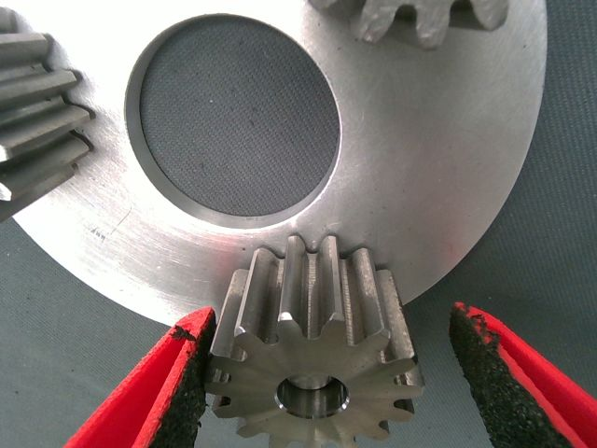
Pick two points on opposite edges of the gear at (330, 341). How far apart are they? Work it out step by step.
Physical size: about 4.3 cm
Edges: (213, 341), (410, 341)
Size in pixels = 410 - 213 = 197 px
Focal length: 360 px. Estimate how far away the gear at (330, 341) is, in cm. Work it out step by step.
Distance from the camera = focal length * physical size / size in pixels = 360 * 4.3 / 197 = 7.9 cm
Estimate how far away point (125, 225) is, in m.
0.10
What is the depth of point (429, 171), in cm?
8.7
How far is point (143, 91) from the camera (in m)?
0.09
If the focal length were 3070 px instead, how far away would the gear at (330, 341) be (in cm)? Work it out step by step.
Distance from the camera = focal length * physical size / size in pixels = 3070 * 4.3 / 197 = 67.0 cm
